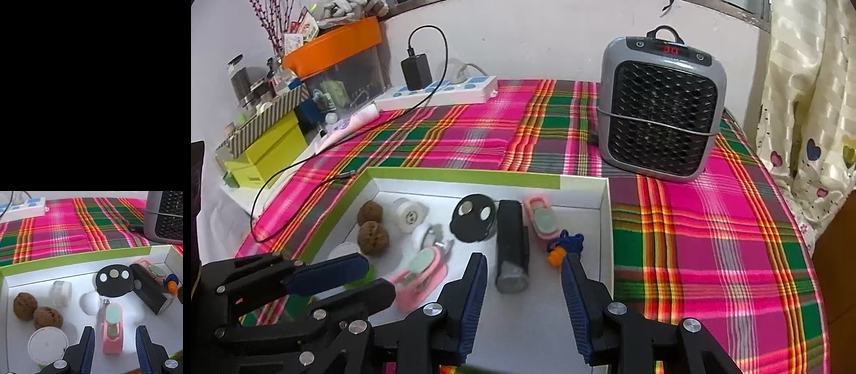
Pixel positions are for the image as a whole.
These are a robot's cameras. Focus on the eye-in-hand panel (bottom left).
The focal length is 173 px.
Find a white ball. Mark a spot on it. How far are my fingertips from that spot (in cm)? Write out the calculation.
Where the fingertips would meet: at (114, 332), depth ~ 13.1 cm
White ball: at (90, 302), depth ~ 17.2 cm
Forward = object depth - fingertip depth = 17.2 - 13.1 = 4.1 cm
Right of the fingertips ~ -2.4 cm
Down from the fingertips ~ -1.9 cm
Straight-line distance = sqrt(forward**2 + right**2 + down**2) = sqrt(4.1**2 + (-2.4)**2 + (-1.9)**2) = 5.1 cm
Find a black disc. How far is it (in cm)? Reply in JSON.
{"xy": [114, 280], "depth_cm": 20.3}
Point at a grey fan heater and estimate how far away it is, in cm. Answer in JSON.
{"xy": [176, 208], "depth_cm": 25.9}
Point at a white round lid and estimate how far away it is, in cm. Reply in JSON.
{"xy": [47, 345], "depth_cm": 12.1}
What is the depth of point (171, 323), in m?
0.191
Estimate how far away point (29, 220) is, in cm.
32.8
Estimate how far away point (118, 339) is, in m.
0.147
